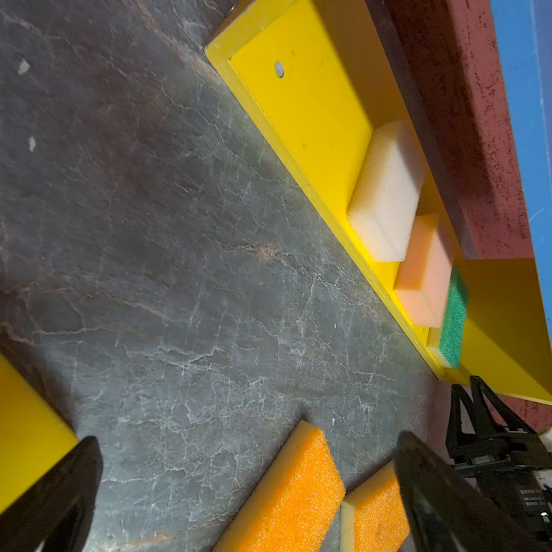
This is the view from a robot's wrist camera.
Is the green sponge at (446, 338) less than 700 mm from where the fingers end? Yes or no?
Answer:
yes
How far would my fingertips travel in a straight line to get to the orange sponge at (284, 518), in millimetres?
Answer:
151 mm
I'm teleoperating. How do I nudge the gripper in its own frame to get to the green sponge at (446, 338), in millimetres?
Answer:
right: 258 mm / down: 160 mm / forward: 258 mm
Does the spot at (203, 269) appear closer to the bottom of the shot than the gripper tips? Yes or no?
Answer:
no
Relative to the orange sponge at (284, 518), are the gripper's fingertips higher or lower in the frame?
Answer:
higher
